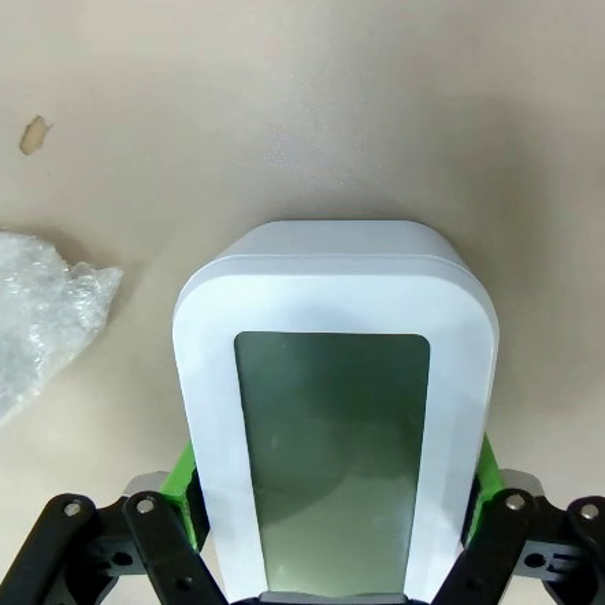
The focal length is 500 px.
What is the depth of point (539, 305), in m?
0.136
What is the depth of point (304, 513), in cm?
10.6
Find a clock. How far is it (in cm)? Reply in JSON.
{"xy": [336, 359], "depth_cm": 9.1}
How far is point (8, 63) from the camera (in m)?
0.137
